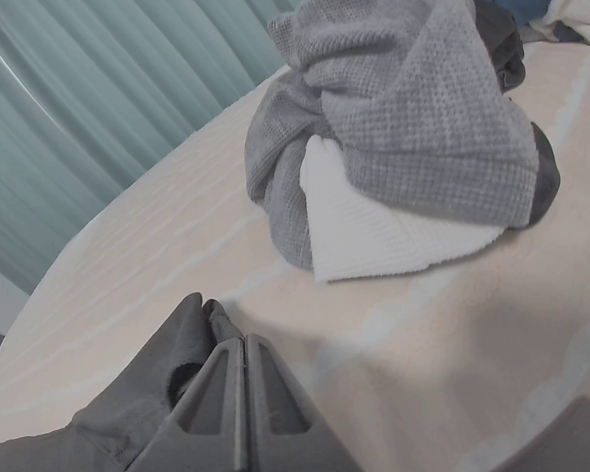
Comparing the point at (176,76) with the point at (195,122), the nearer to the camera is the point at (176,76).
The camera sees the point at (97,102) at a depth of 88.5 cm.
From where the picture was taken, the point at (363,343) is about 11.4 cm away.
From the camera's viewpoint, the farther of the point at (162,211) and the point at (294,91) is the point at (162,211).
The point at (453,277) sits 11.2 cm from the camera.
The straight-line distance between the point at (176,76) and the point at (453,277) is 135.4 cm.
